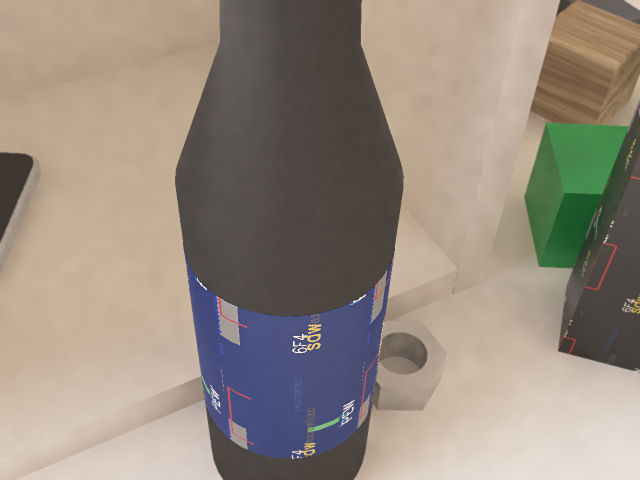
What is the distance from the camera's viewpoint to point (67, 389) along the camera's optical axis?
30.4cm

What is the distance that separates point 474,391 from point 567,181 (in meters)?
0.099

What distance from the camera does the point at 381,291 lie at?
0.222 meters

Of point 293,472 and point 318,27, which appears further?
point 293,472

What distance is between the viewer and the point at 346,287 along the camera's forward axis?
20.5 centimetres

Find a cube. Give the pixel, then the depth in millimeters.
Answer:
(587, 66), 417 millimeters

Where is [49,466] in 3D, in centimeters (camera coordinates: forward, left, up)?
(30.0, 10.1, -8.5)

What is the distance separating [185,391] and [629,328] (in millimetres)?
178

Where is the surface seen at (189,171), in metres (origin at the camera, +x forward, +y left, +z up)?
(0.196, 0.032, 0.017)

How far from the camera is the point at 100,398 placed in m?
0.302

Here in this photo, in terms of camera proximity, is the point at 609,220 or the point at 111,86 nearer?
the point at 609,220

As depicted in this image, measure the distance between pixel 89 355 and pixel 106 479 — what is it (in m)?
0.048

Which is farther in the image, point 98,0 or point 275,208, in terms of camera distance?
point 98,0

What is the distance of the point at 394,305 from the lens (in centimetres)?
34.5

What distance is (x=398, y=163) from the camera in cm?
20.6

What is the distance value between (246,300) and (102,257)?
0.164 metres

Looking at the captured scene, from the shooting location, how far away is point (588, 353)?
0.338 meters

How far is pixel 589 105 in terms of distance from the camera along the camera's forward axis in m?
0.430
